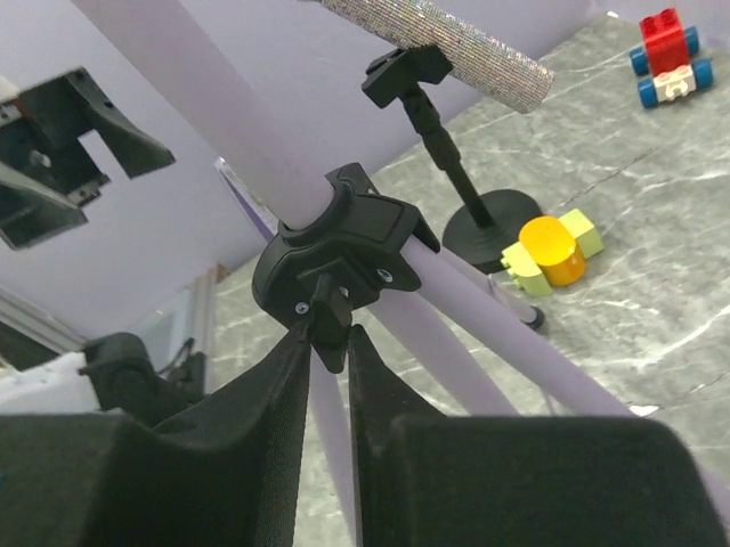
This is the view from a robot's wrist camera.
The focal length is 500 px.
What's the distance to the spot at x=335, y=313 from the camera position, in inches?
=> In this image, the depth of the spot at x=335, y=313 is roughly 5.9 in.
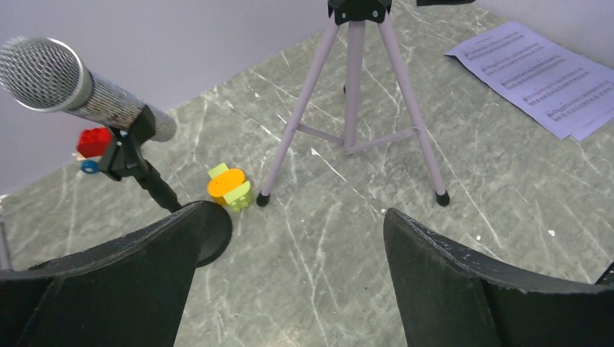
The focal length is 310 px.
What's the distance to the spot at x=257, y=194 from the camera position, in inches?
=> In this image, the depth of the spot at x=257, y=194 is roughly 20.8 in.
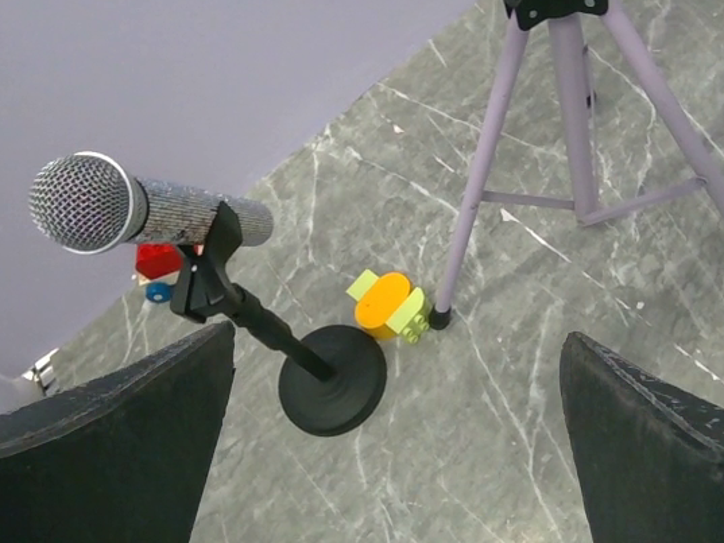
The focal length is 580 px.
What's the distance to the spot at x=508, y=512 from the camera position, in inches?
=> In this image, the depth of the spot at x=508, y=512 is roughly 18.0 in.
